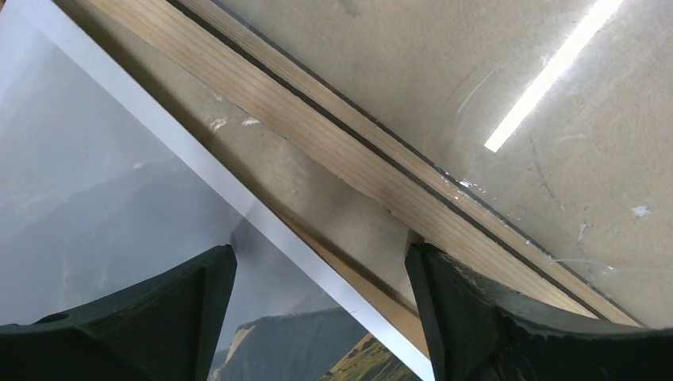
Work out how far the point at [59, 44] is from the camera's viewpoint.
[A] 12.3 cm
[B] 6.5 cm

A

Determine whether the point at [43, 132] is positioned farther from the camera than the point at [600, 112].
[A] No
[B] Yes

B

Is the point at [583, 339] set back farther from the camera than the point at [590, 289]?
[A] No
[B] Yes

A

